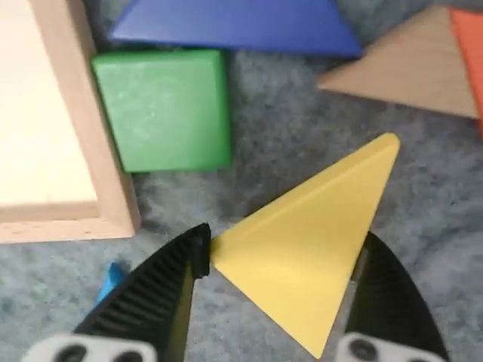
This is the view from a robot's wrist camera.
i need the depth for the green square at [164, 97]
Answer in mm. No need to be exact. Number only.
98
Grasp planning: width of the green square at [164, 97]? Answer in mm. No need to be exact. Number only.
36
